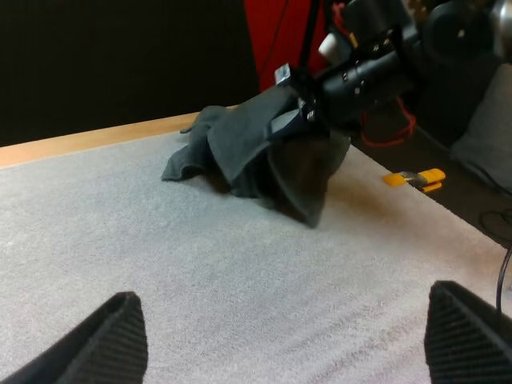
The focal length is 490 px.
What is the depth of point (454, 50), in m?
0.478
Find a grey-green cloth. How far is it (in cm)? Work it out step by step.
Location: (286, 172)
Endpoints: (193, 124), (336, 169)
Span in pixels = sqrt((336 - 193)^2 + (169 - 124)^2) = 150 px
Actual span ≈ 22.9 cm
Distance from the camera = focal length * actual span / span in pixels = 490 * 22.9 / 150 = 74.8 cm
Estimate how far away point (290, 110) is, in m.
0.606
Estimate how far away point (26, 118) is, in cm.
99.8
